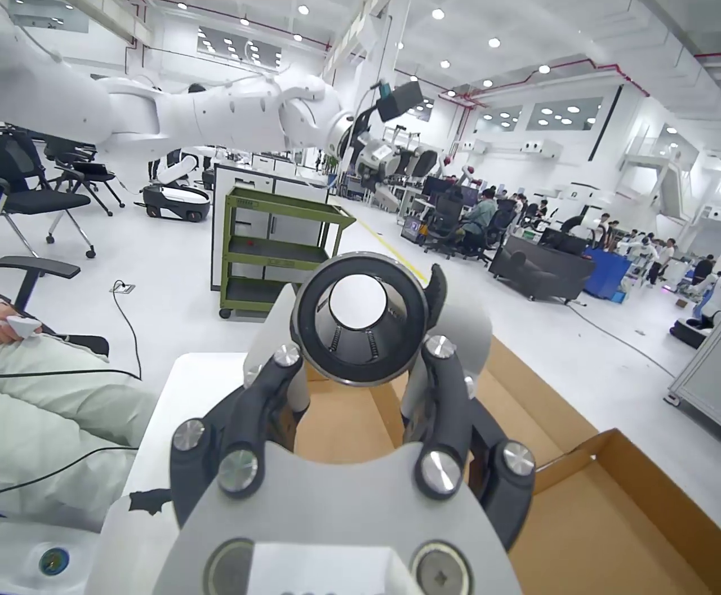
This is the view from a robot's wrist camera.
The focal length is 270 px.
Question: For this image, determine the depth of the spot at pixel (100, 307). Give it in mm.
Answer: About 1523 mm.

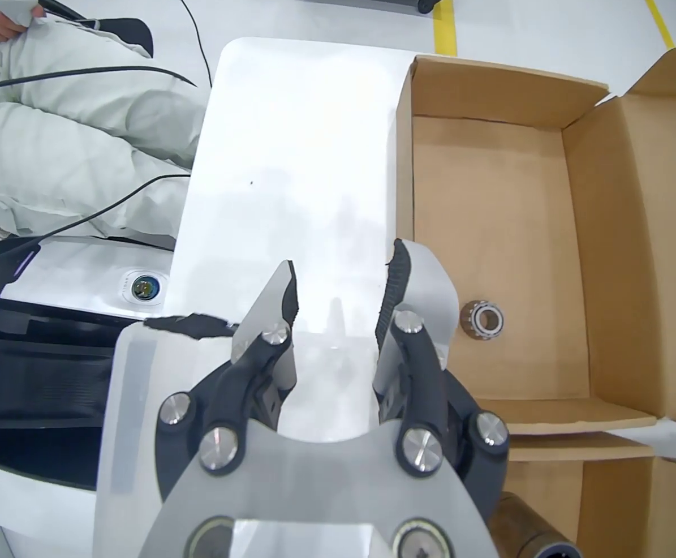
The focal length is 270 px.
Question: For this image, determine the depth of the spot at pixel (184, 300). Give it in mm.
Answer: About 261 mm.

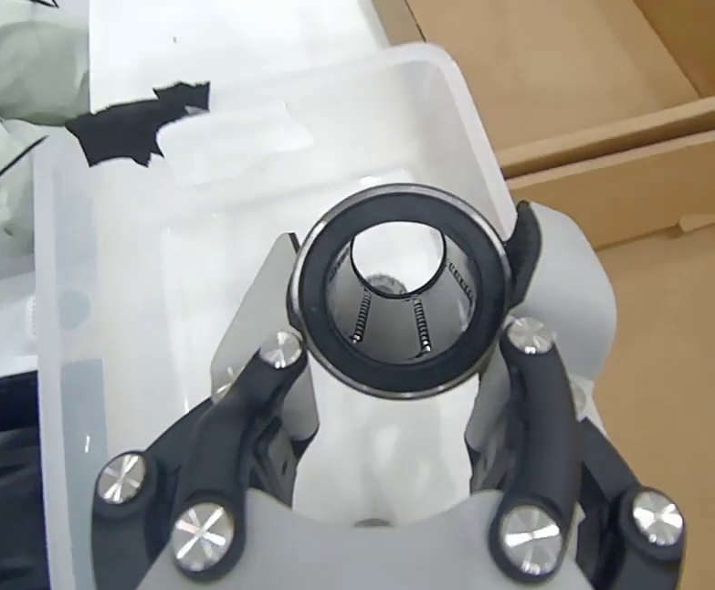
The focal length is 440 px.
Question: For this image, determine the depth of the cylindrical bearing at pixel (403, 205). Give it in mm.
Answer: About 101 mm.

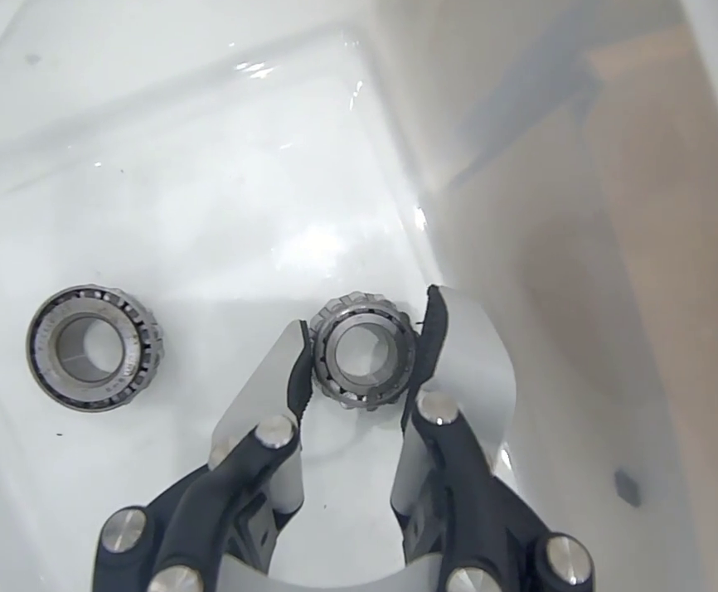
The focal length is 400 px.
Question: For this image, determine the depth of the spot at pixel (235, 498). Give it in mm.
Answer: About 70 mm.

